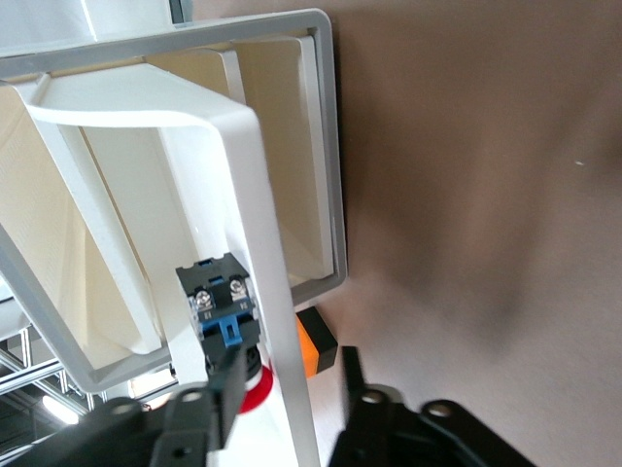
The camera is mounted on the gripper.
viewer distance to point (x=168, y=415): 10.5 centimeters
point (x=402, y=362) depth value: 38.8 centimeters
nearer item, point (x=319, y=98) vs point (x=466, y=113): Point (x=466, y=113)
point (x=140, y=99) depth value: 14.9 centimeters
range to point (x=318, y=269): 44.2 centimeters
point (x=168, y=415) to point (x=466, y=113) straight line: 21.6 centimeters
point (x=346, y=89) distance to camera: 32.8 centimeters
